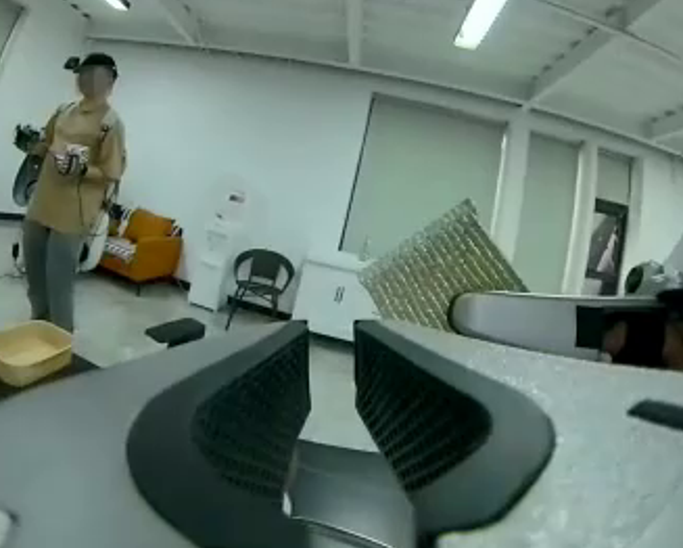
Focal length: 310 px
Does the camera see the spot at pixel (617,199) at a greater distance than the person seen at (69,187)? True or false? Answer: True.
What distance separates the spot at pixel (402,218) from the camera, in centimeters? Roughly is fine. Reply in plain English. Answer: Along the camera's viewing axis, the spot at pixel (402,218) is 328 cm out.
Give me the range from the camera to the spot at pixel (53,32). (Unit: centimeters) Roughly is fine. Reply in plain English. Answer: The spot at pixel (53,32) appears at a camera distance of 231 cm.
